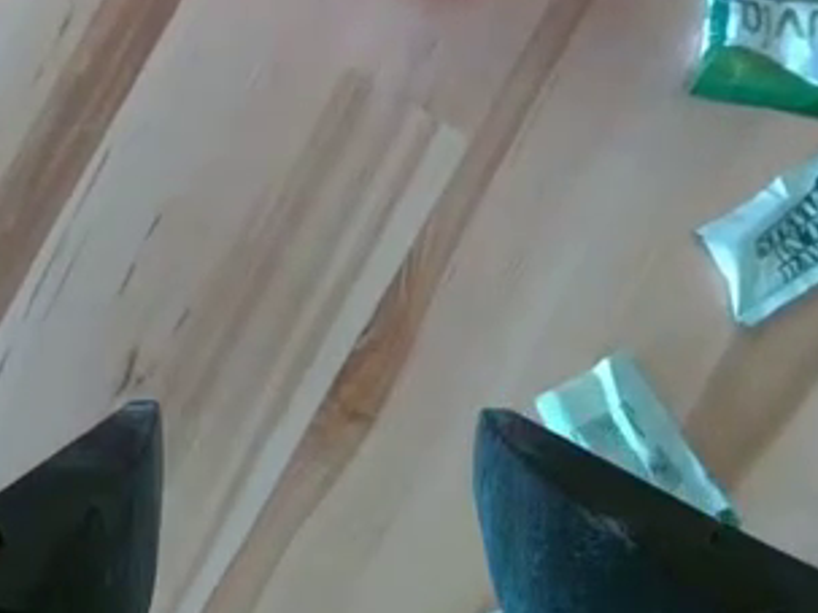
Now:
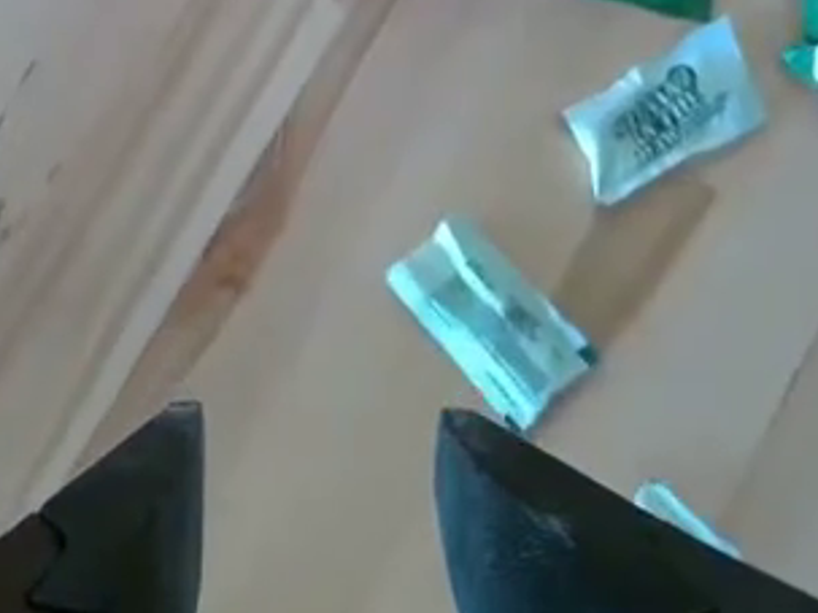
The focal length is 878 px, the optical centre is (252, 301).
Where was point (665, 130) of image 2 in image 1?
[813, 243]
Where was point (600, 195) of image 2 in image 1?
[740, 315]
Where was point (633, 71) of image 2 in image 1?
[776, 182]
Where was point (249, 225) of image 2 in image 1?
[375, 361]
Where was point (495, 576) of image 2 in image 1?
on the gripper
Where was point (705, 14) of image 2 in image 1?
out of view
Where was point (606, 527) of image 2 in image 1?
on the gripper
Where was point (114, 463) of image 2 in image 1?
on the gripper
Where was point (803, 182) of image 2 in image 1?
out of view
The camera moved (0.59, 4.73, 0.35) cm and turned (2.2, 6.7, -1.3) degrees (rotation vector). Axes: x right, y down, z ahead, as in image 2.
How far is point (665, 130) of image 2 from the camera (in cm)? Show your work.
Same point in image 1: (813, 243)
Lens distortion: small
Corrected for the turn = (813, 243) rotated by (-2.2, -6.7, 1.3) degrees = (678, 290)
Shift in y = 290 - 130 = 160 px
Pixels from centre = 290 - 301 = -11 px
Depth = (focal length * move down - pixels from centre * move ahead) / shift = (878 * 4.73 - (-11) * 0.35) / 160 = (4152.94 - (-3.85)) / 160 = 4156.79 / 160 = 26.0 cm
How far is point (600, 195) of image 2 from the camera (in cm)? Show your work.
Same point in image 1: (740, 315)
Lens distortion: small
Corrected for the turn = (740, 315) rotated by (-2.2, -6.7, 1.3) degrees = (613, 356)
Shift in y = 356 - 195 = 161 px
Pixels from centre = 356 - 301 = 55 px
Depth = (focal length * move down - pixels from centre * move ahead) / shift = (878 * 4.73 - 55 * 0.35) / 161 = (4152.94 - 19.25) / 161 = 4133.69 / 161 = 25.7 cm
